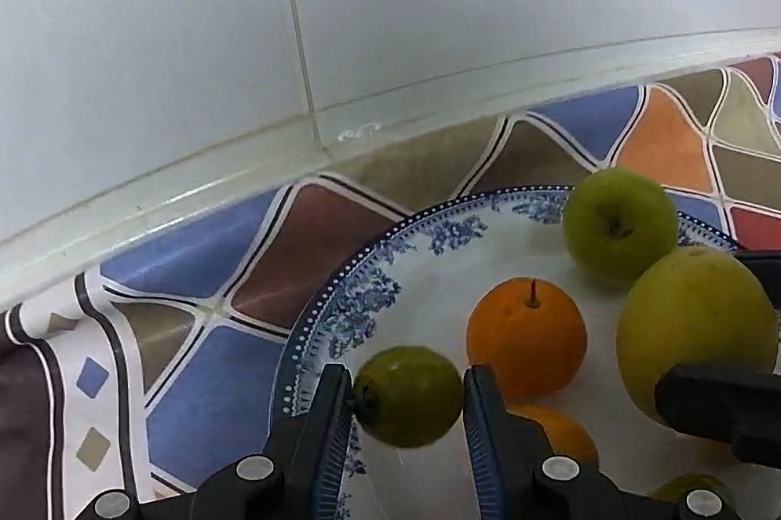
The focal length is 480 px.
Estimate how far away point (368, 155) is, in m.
0.208
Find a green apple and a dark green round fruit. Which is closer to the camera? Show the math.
Green apple: at (618, 220), depth ≈ 17.0 cm
Dark green round fruit: at (410, 394), depth ≈ 11.1 cm
Depths: 11.1 < 17.0
Closer to the camera: dark green round fruit
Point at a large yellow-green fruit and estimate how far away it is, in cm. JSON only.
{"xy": [697, 309], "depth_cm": 9.9}
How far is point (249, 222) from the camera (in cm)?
18.6
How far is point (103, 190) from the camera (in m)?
0.176
